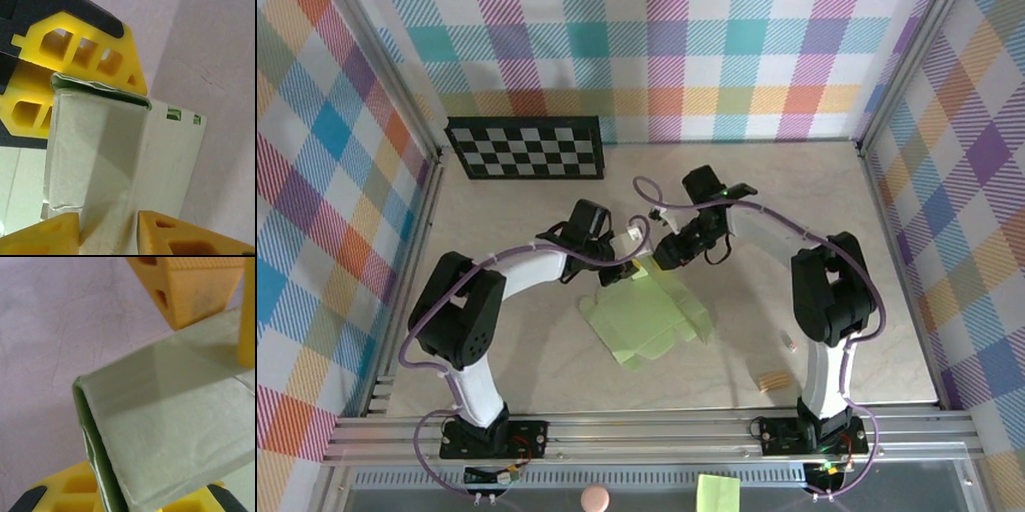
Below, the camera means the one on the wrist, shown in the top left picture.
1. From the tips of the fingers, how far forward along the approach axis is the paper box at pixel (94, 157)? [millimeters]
10 mm
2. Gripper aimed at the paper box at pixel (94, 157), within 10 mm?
no
